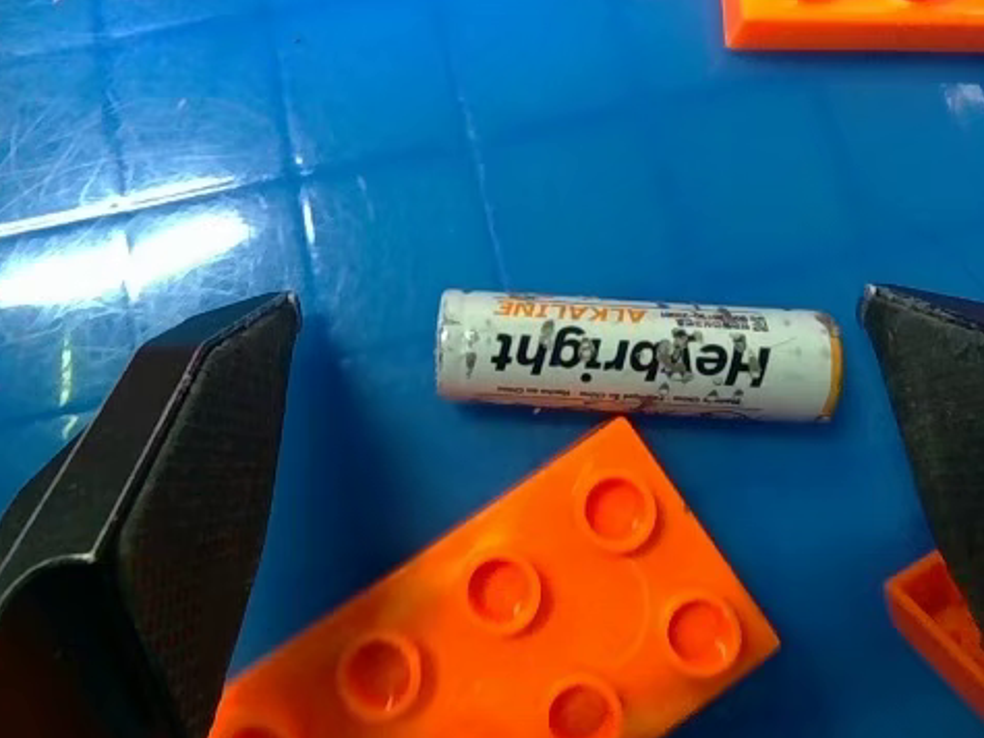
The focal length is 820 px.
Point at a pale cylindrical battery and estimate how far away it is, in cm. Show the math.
Pixel: (541, 351)
Edges: (438, 345), (841, 369)
Span in the image = √((841 − 438)² + (369 − 345)²) = 404 px
Real span ≈ 4.9 cm
Depth = focal length × real span / span in the image = 820 × 4.9 / 404 = 9.9 cm
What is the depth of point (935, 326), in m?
0.09
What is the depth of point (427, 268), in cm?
11.1
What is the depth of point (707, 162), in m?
0.11
